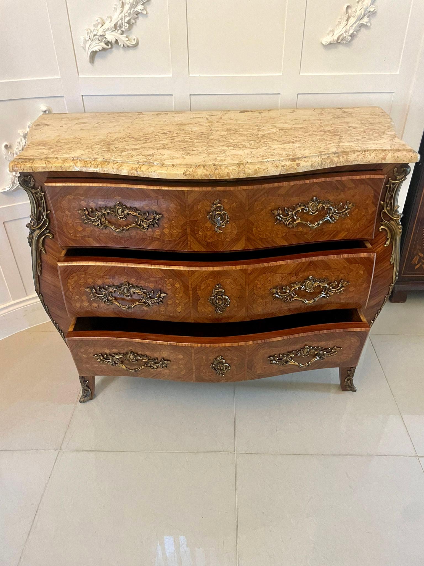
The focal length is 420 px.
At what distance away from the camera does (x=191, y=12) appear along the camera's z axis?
1438mm

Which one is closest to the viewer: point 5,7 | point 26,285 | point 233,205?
point 233,205

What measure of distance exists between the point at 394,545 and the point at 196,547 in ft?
1.91

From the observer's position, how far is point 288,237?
1.28 m

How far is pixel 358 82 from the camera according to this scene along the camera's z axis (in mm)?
1574

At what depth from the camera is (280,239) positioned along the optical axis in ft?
4.18

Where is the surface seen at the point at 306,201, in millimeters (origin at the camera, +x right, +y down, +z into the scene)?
(274, -237, 1217)

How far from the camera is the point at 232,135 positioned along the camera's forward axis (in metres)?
1.29

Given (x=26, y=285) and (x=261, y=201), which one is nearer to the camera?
(x=261, y=201)

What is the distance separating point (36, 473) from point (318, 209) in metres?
1.27

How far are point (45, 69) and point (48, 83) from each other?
4cm

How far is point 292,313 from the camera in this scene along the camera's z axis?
144 cm

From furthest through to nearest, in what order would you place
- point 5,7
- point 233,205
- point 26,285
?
point 26,285
point 5,7
point 233,205

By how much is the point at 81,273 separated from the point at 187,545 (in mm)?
871

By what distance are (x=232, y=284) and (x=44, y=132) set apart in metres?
0.77

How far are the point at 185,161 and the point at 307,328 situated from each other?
70cm

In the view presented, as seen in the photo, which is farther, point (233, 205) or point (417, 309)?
point (417, 309)

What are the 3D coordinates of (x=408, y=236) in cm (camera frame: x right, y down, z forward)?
(87, -21, 185)

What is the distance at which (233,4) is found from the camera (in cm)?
143

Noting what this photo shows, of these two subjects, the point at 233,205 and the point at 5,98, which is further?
the point at 5,98

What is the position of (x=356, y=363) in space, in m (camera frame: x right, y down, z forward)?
(0.54, 0.30, 1.56)

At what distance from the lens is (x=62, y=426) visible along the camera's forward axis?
1.57 m

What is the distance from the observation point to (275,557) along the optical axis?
1.21 metres
